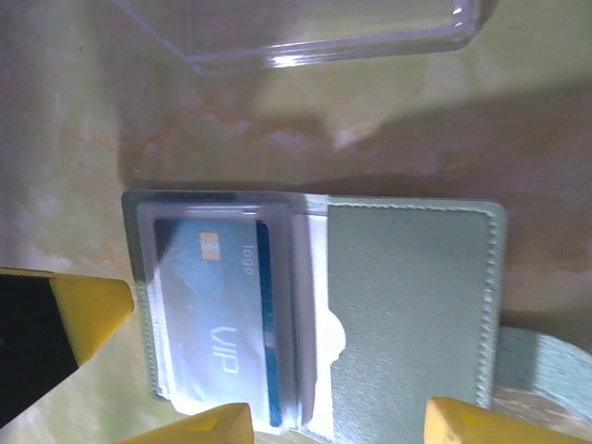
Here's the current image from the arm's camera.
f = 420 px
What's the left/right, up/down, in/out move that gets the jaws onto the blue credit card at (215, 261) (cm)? left: 4.8, up: 0.1, forward: 8.1
